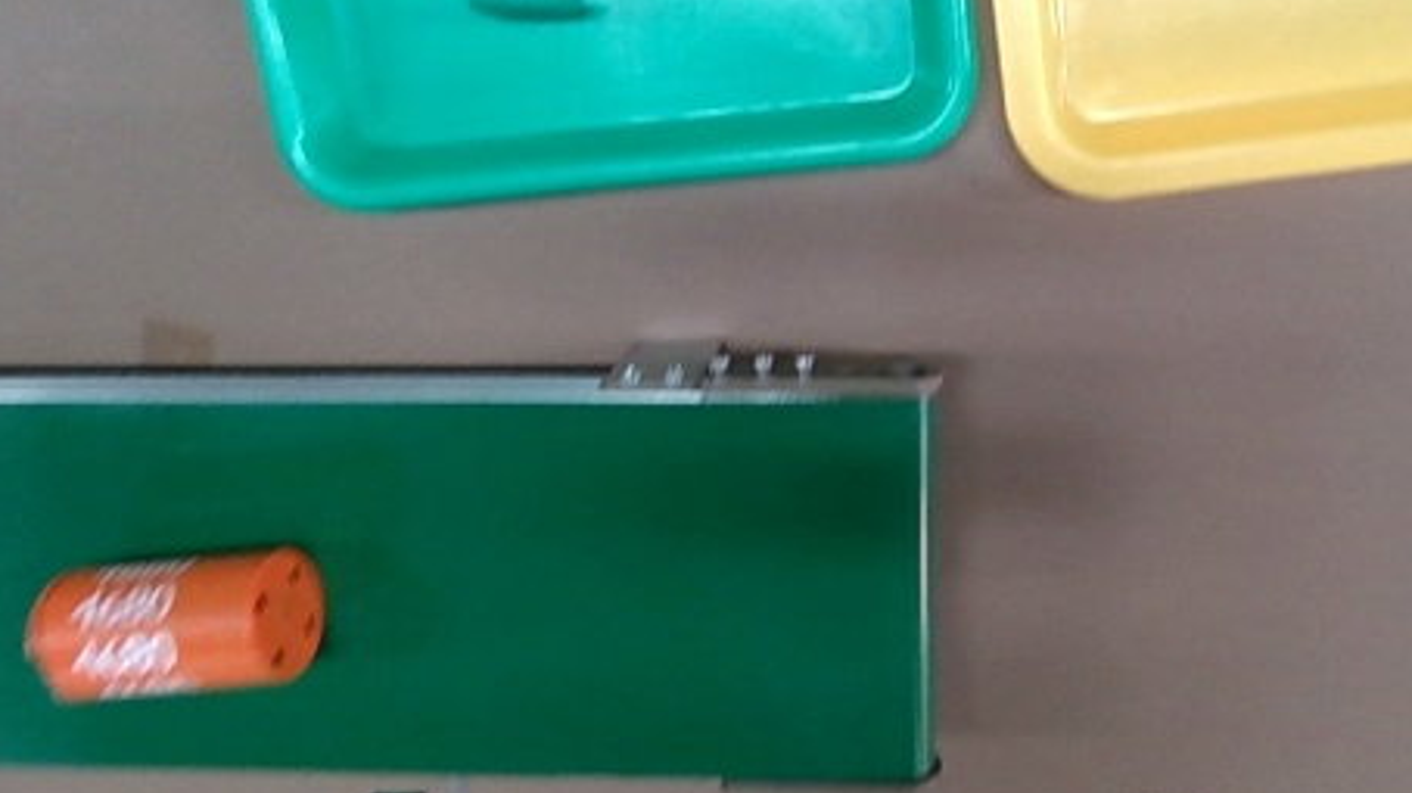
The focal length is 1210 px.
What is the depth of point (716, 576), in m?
0.423
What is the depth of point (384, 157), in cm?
44.7
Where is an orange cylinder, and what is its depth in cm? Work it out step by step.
Position in the image: (216, 620)
Edge pixels: (169, 559), (182, 692)
Size in the image = sqrt((182 - 169)^2 + (692 - 559)^2) = 134 px
True size ≈ 4.6 cm
Distance = focal length * true size / size in the image = 1210 * 4.6 / 134 = 41.5 cm
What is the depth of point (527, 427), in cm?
40.9
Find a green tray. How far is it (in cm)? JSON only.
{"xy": [788, 32], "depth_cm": 43.5}
